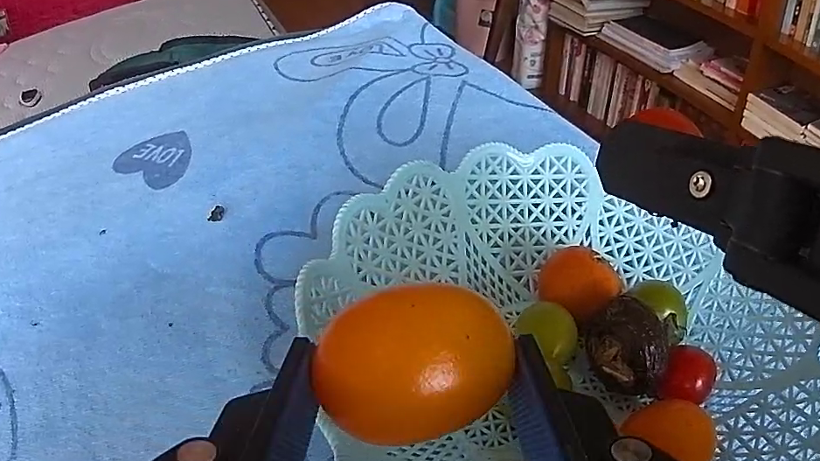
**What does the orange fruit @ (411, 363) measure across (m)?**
0.042 meters

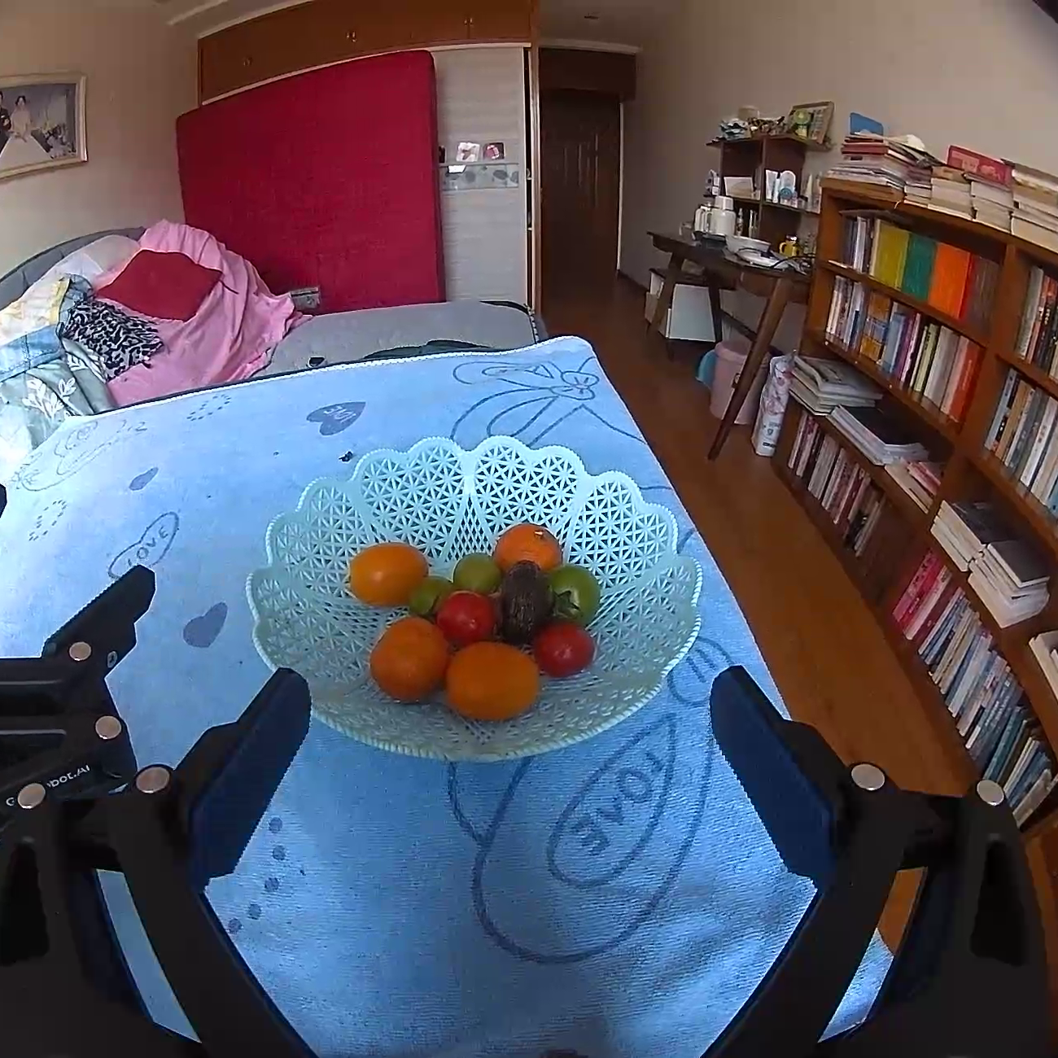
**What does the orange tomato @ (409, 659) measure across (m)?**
0.033 meters

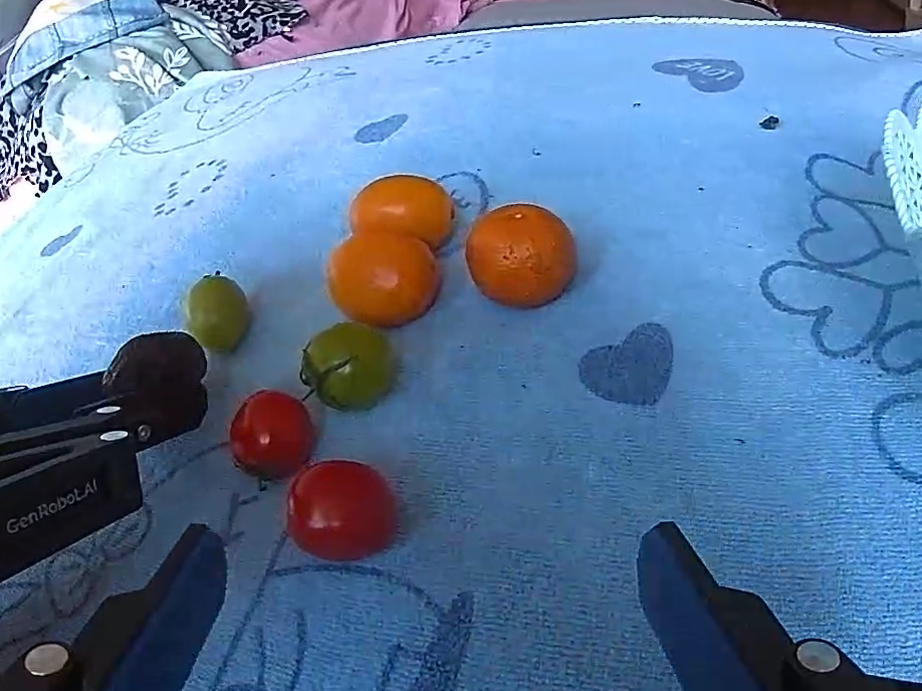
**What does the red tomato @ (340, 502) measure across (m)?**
0.029 meters

